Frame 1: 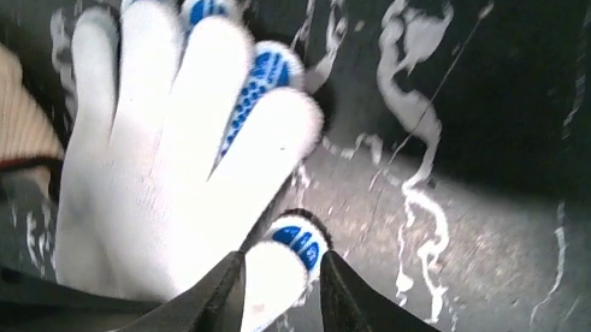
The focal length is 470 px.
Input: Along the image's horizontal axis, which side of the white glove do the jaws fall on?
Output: Right.
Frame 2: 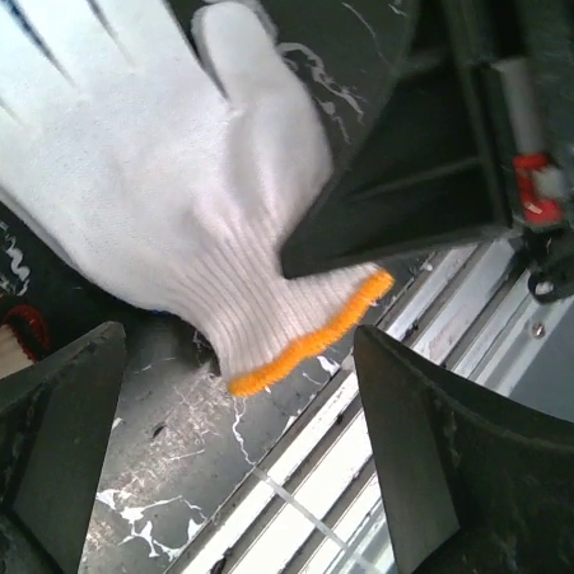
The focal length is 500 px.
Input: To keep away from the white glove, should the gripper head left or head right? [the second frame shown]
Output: Right.
